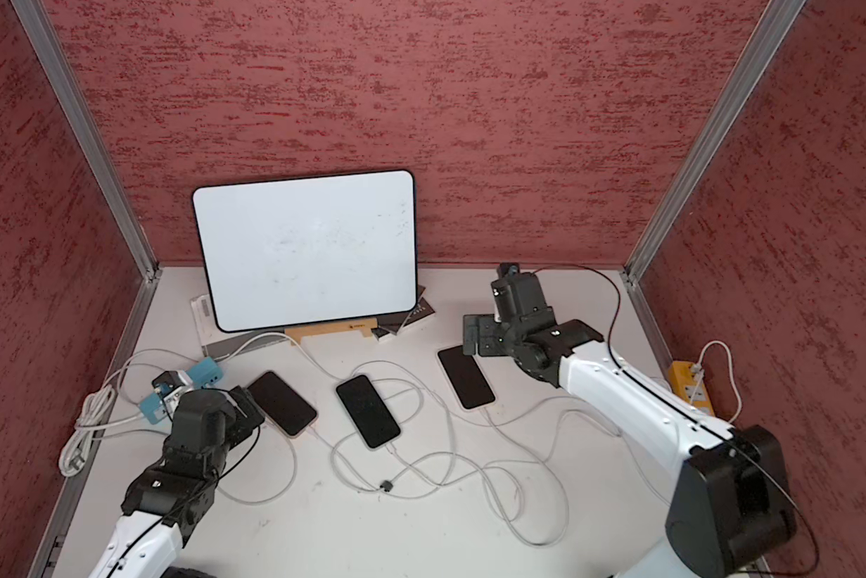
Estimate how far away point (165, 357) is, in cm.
105.4
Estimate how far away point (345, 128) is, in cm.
98.5
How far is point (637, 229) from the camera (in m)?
1.188
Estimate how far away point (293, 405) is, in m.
0.993
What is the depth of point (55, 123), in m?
0.909
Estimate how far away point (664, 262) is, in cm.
116.8
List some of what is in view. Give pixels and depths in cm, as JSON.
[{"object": "white usb-c charging cable", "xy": [293, 453], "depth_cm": 93.5}, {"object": "phone in grey case", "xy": [374, 422], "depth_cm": 97.4}, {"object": "white blue-strip power cord", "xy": [100, 400], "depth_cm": 99.7}, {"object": "wooden whiteboard stand", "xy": [339, 327], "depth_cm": 105.4}, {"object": "white whiteboard black frame", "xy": [293, 250], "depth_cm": 99.2}]
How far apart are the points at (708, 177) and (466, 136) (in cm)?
49.5
